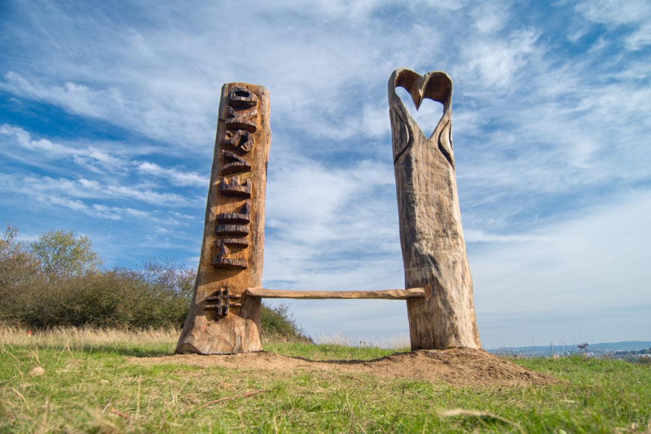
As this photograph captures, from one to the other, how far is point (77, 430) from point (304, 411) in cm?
124

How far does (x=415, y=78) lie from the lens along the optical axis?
6336 mm

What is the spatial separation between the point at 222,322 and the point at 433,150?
4.00 meters

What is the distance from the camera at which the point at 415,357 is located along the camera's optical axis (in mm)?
4492

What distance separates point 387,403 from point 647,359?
718 centimetres

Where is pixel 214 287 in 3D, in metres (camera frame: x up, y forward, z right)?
(-0.98, 5.10, -1.56)

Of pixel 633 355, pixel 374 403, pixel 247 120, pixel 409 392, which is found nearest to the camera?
pixel 374 403

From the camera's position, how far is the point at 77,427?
136 centimetres

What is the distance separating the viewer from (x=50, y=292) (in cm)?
1317

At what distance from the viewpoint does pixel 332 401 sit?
7.85 feet

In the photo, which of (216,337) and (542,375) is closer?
(542,375)

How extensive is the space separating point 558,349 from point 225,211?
7074mm

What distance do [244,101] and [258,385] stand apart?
180 inches

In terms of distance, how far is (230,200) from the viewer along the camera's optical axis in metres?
5.48

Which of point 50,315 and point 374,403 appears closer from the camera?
point 374,403

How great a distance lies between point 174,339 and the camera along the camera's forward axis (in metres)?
10.1

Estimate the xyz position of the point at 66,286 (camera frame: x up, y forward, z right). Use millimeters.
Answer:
(-2518, 13156, -9337)

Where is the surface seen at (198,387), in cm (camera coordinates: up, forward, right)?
(-123, 263, -91)

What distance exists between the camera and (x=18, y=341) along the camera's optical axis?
22.0 feet

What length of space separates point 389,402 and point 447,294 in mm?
2718

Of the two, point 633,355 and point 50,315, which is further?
point 50,315

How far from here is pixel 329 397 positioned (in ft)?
8.28

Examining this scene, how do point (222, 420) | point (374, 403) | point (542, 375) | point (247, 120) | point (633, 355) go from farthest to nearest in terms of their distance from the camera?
point (633, 355) > point (247, 120) > point (542, 375) > point (374, 403) > point (222, 420)
